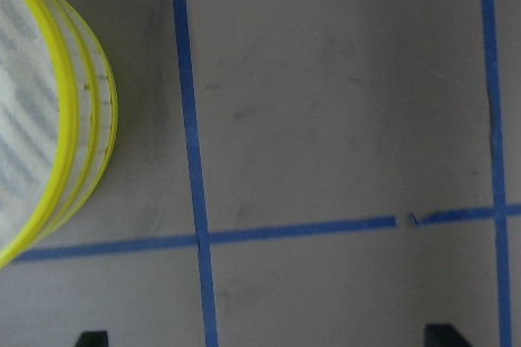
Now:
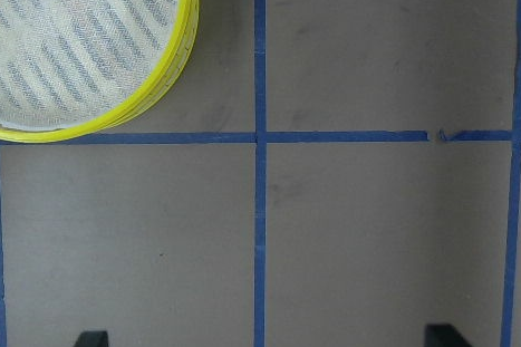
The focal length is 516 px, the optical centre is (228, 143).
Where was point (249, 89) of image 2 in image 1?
[184, 186]
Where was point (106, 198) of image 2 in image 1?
[31, 323]
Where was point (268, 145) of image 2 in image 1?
[212, 247]
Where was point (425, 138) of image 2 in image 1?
[393, 224]
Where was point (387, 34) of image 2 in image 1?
[337, 109]
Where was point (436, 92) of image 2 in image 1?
[401, 170]
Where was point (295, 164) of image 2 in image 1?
[245, 267]
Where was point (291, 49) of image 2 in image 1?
[228, 137]
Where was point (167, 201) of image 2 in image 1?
[102, 321]
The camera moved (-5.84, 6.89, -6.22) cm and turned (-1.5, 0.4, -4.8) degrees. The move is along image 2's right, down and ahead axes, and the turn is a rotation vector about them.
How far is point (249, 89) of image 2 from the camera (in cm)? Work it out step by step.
Match in image 1: (184, 186)
Lens distortion: small
Without the rotation = (184, 186) rotated by (1.5, -0.4, 4.8) degrees = (178, 168)
Disparity in y = 168 - 89 = 79 px
Pixels from centre = 168 - 143 = 25 px
Depth = (focal length × move down - pixels from centre × move ahead) / disparity = (516 × 6.89 - 25 × (-6.22)) / 79 = (3555.24 - (-155.5)) / 79 = 3710.74 / 79 = 47.0 cm
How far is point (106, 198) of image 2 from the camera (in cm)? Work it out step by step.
Match in image 1: (31, 323)
Lens distortion: small
Without the rotation = (31, 323) rotated by (1.5, -0.4, 4.8) degrees = (15, 291)
Disparity in y = 291 - 198 = 93 px
Pixels from centre = 291 - 143 = 148 px
Depth = (focal length × move down - pixels from centre × move ahead) / disparity = (516 × 6.89 - 148 × (-6.22)) / 93 = (3555.24 - (-920.56)) / 93 = 4475.8 / 93 = 48.1 cm
